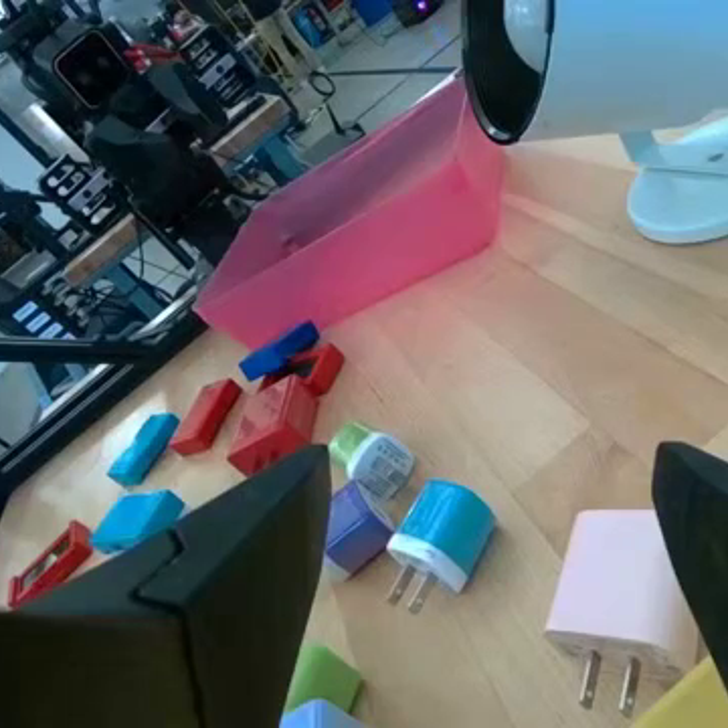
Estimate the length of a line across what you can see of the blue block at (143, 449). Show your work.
Physical span ≈ 6.4 cm
Endpoints: (120, 482), (169, 415)
Span in pixels = sqrt((169 - 120)^2 + (482 - 415)^2) = 83 px
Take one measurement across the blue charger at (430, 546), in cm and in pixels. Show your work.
Physical span ≈ 3.3 cm
Endpoints: (397, 530), (473, 568)
Span in pixels = sqrt((473 - 397)^2 + (568 - 530)^2) = 85 px
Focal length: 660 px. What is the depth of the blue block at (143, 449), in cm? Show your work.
Depth = focal length * physical span / span in pixels = 660 * 6.4 / 83 = 50.9 cm
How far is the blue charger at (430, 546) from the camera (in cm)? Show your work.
Depth = focal length * physical span / span in pixels = 660 * 3.3 / 85 = 25.6 cm
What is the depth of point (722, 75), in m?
0.27
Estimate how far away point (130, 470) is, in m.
0.51
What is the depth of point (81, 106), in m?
0.51
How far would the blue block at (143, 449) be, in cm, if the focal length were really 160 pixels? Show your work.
Depth = focal length * physical span / span in pixels = 160 * 6.4 / 83 = 12.3 cm
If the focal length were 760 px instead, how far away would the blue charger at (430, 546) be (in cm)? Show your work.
Depth = focal length * physical span / span in pixels = 760 * 3.3 / 85 = 29.5 cm
